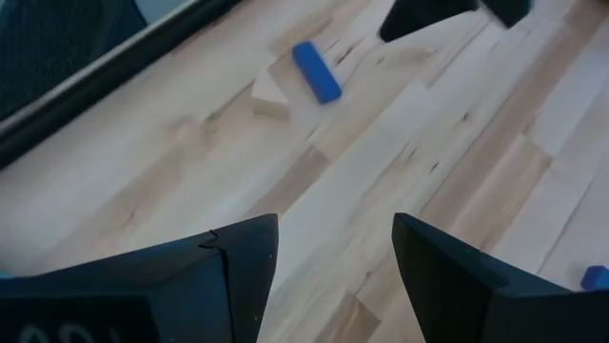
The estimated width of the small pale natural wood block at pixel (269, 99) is 32 mm.
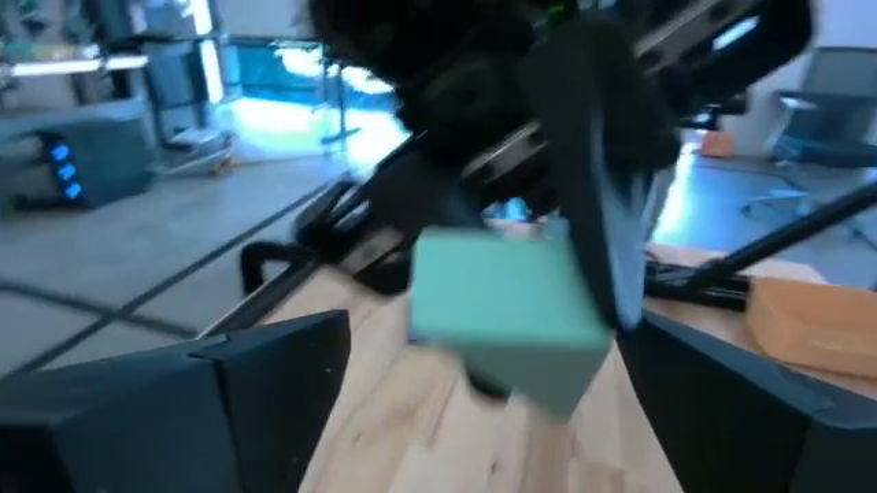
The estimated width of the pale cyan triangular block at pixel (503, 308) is 36 mm.
